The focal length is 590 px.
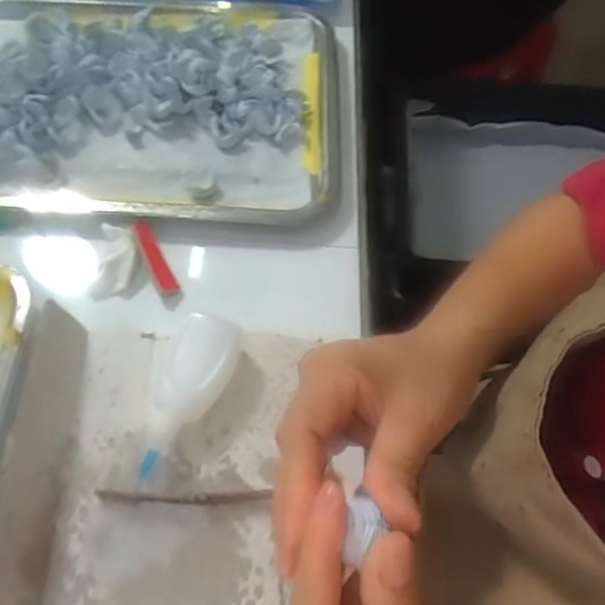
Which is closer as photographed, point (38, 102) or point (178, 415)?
point (178, 415)

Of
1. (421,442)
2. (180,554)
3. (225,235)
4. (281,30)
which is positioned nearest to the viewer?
(421,442)

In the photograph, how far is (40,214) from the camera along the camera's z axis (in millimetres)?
403

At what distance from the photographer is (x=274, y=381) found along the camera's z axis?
14.88 inches

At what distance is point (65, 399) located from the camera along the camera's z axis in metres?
0.346

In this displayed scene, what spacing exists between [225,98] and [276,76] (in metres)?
0.052

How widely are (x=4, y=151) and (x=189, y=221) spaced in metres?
0.165

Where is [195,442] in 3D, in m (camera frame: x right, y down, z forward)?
(-0.065, 0.083, 0.350)

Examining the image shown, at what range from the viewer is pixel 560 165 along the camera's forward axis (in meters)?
0.872

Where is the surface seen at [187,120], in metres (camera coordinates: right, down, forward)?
(-0.097, -0.152, 0.481)

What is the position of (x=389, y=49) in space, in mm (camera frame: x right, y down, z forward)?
(160, -475, 1107)

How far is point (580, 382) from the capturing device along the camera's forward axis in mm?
266

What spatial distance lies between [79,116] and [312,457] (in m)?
0.363

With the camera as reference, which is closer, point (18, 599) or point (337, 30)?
point (18, 599)

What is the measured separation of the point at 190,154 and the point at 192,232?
8.3 cm

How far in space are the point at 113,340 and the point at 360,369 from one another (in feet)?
0.631

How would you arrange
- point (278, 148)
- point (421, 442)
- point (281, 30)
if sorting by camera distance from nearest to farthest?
point (421, 442), point (278, 148), point (281, 30)

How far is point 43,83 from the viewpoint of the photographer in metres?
0.455

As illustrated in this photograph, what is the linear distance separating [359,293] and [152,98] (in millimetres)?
232

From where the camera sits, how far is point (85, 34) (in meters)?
0.486

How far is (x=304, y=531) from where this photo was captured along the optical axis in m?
0.222

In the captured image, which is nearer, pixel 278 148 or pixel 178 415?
pixel 178 415

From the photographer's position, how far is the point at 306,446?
238 millimetres
